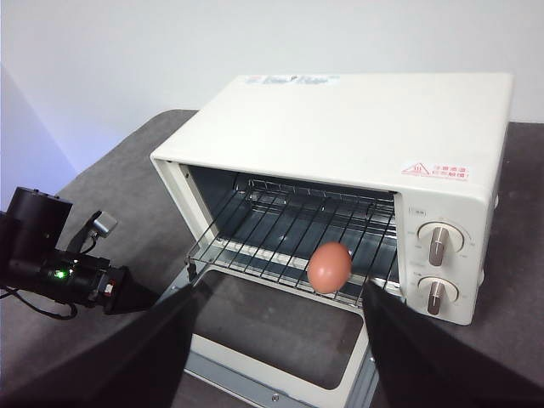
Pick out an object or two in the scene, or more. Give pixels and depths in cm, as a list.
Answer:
- egg (330, 267): 39.3 cm

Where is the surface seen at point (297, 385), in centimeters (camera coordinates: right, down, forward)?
(2.0, 19.6, 41.3)

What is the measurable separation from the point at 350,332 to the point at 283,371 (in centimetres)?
8.8

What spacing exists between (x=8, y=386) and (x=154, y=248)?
0.259 meters

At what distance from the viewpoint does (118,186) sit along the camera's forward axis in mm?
799

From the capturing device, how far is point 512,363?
38.3cm

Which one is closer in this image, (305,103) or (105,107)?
(305,103)

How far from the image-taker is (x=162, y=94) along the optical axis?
0.988 m

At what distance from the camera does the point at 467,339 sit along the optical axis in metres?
0.411

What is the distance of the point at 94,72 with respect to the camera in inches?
40.59

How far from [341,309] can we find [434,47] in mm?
461

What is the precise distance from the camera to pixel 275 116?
0.450m

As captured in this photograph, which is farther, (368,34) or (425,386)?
(368,34)

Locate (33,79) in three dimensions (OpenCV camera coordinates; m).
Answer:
(-0.735, -0.370, 1.153)

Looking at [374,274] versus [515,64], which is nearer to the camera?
[374,274]

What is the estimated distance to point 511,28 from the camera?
1.878 ft

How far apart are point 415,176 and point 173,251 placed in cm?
42.3

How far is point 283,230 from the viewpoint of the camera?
570 millimetres
